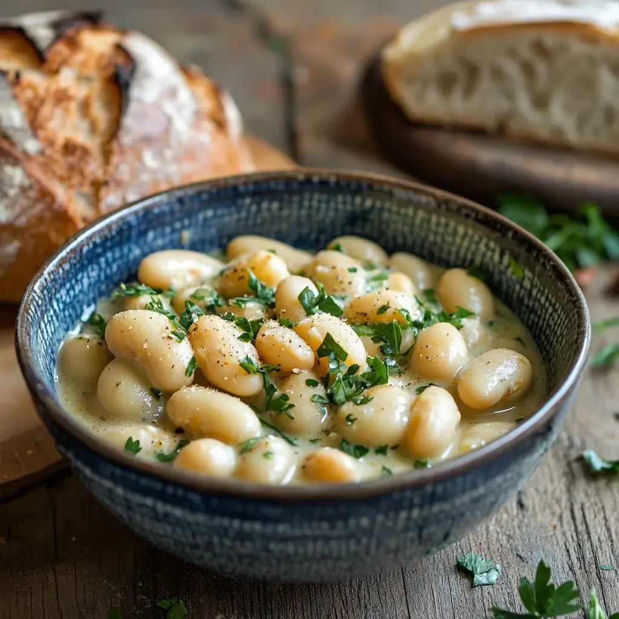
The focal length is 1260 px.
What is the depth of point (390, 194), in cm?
43.9
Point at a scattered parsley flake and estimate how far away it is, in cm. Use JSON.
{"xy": [480, 569], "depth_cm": 38.0}
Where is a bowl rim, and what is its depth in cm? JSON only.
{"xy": [318, 488], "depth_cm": 31.1}
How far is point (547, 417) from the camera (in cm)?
33.3
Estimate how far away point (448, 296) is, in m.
0.415
